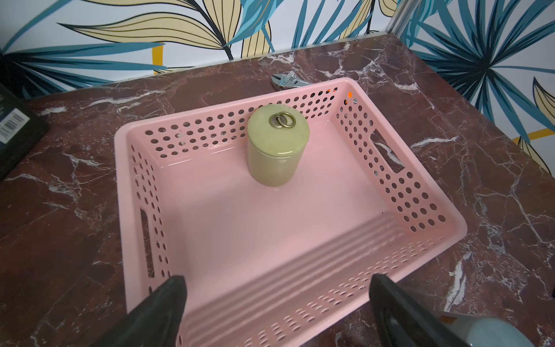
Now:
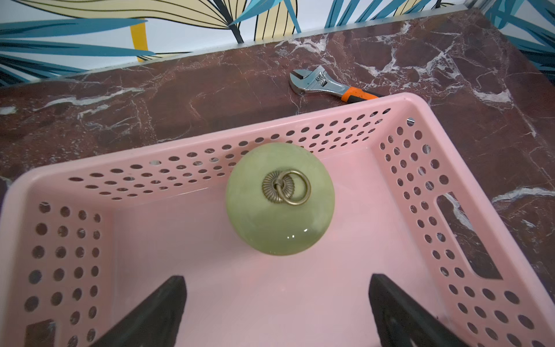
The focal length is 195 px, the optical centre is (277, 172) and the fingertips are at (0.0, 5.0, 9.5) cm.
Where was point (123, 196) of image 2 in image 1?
[168, 154]
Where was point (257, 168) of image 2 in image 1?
[265, 113]
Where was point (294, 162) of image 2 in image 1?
[285, 109]
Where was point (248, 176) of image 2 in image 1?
[260, 117]
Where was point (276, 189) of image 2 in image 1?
[277, 120]
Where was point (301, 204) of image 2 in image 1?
[292, 127]
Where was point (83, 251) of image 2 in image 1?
[149, 184]
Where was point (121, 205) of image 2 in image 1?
[163, 163]
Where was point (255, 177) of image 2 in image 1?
[265, 117]
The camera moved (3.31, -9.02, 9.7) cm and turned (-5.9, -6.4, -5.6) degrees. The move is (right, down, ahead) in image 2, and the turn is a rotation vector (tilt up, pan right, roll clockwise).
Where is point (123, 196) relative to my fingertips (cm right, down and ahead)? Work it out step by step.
Same point in image 1: (168, 154)
Lens distortion: small
Corrected for the turn = (168, 154) rotated by (5.9, 6.4, 5.6) degrees = (197, 126)
Parallax in x = 197 - 123 = 74 px
Pixels from centre = 197 - 277 = -80 px
Depth = (focal length * move right - pixels from centre * move ahead) / parallax = (195 * 3.31 - (-80) * 9.7) / 74 = (645.45 - (-776)) / 74 = 1421.45 / 74 = 19.2 cm
Right of the camera: about -15.2 cm
Down from the camera: about 2.2 cm
Offset = (right, down, depth) - fingertips = (-15.2, 2.2, 19.2) - (0.0, 5.0, 9.5) = (-15.2, -2.8, 9.7) cm
If I closed now, would that point be between the fingertips? no
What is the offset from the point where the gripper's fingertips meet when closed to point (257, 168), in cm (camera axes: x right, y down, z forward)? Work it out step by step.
Same point in image 1: (265, 113)
Lens distortion: small, but non-square pixels can throw off triangulation
Depth by eye: about 13.8 cm
Right of the camera = (x - centre x) * depth / focal length = (257 - 277) * 13.8 / 195 = -1.4 cm
Down from the camera = (y - centre y) * depth / focal length = (168 - 172) * 13.8 / 195 = -0.3 cm
Offset = (right, down, depth) - fingertips = (-1.4, -0.3, 13.8) - (0.0, 5.0, 9.5) = (-1.4, -5.3, 4.3) cm
If I closed now, would that point be between the fingertips? no
